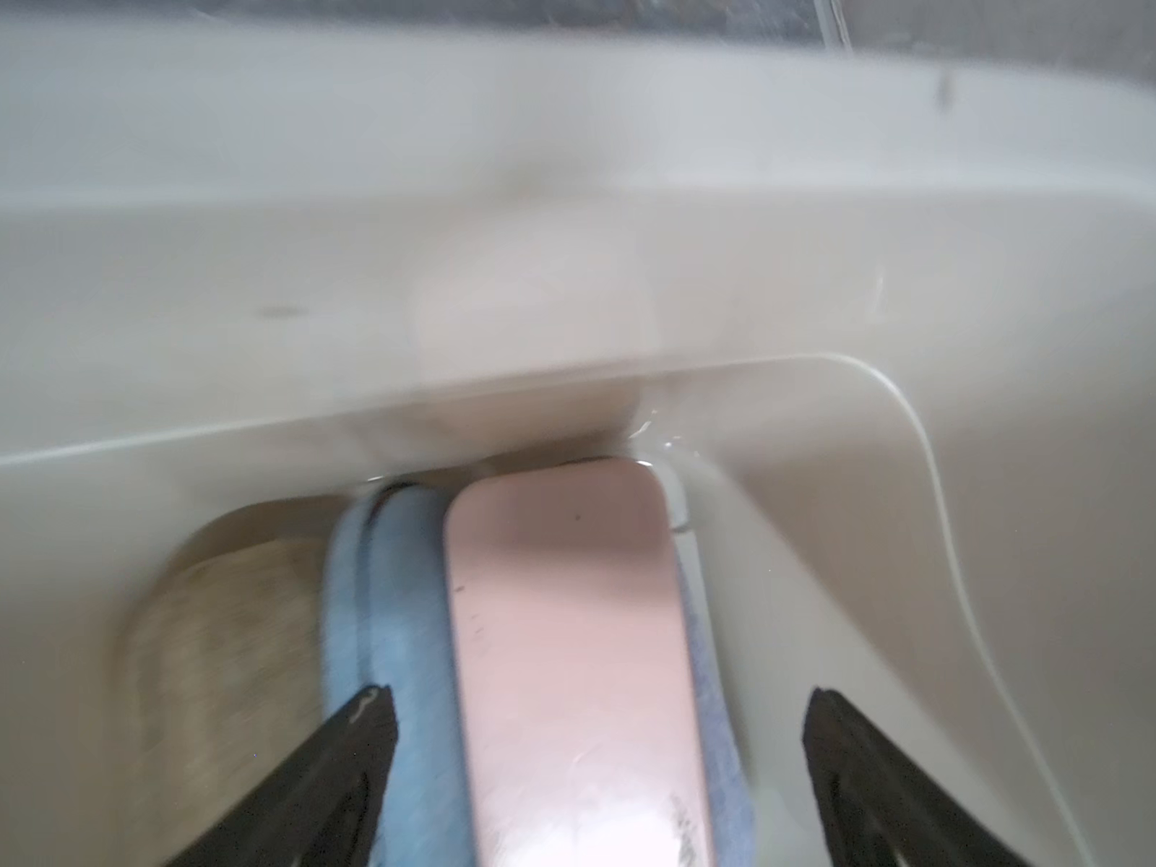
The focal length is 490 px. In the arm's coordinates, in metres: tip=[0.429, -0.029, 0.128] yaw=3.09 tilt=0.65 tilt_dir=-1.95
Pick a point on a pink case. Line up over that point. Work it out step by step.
Pink case: at (571, 636)
Spot straight below the gripper: (573, 648)
Offset right in the picture ≈ 0.000 m
Offset up in the picture ≈ 0.003 m
Picture right, in the arm's axes = (cos(yaw), sin(yaw)) = (cos(3.09), sin(3.09)) = (-0.999, 0.052)
Picture up, in the arm's axes = (-sin(yaw), cos(yaw)) = (-0.052, -0.999)
Move = offset right × picture right + offset up × picture up = 0.000 × (-0.999, 0.052) + 0.003 × (-0.052, -0.999) = (0.000, -0.003) m
Target = tip + move = (0.429, -0.029) + (0.000, -0.003) = (0.429, -0.032) m
Distance to move = √(0.000² + (-0.003)²) = 0.003 m
Lined up to begin with (within 0.02 m)? 0.003 < 0.02, so yes
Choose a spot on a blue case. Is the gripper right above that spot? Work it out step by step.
Blue case: at (392, 600)
Spot straight below the gripper: (573, 648)
Offset right in the picture ≈ -0.049 m
Offset up in the picture ≈ 0.015 m
Picture right, in the arm's axes = (cos(yaw), sin(yaw)) = (cos(3.09), sin(3.09)) = (-0.999, 0.052)
Picture up, in the arm's axes = (-sin(yaw), cos(yaw)) = (-0.052, -0.999)
Move = offset right × picture right + offset up × picture up = -0.049 × (-0.999, 0.052) + 0.015 × (-0.052, -0.999) = (0.048, -0.018) m
Target = tip + move = (0.429, -0.029) + (0.048, -0.018) = (0.477, -0.047) m
Distance to move = √(0.048² + (-0.018)²) = 0.051 m
Lined up (within 0.02 m)? 0.051 ≥ 0.02, so no
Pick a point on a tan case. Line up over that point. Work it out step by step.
Tan case: at (224, 622)
Spot straight below the gripper: (573, 648)
Offset right in the picture ≈ -0.091 m
Offset up in the picture ≈ 0.009 m
Picture right, in the arm's axes = (cos(yaw), sin(yaw)) = (cos(3.09), sin(3.09)) = (-0.999, 0.052)
Picture up, in the arm's axes = (-sin(yaw), cos(yaw)) = (-0.052, -0.999)
Move = offset right × picture right + offset up × picture up = -0.091 × (-0.999, 0.052) + 0.009 × (-0.052, -0.999) = (0.090, -0.014) m
Target = tip + move = (0.429, -0.029) + (0.090, -0.014) = (0.519, -0.043) m
Distance to move = √(0.090² + (-0.014)²) = 0.091 m
Lined up to begin with (within 0.02 m)? 0.091 ≥ 0.02, so no
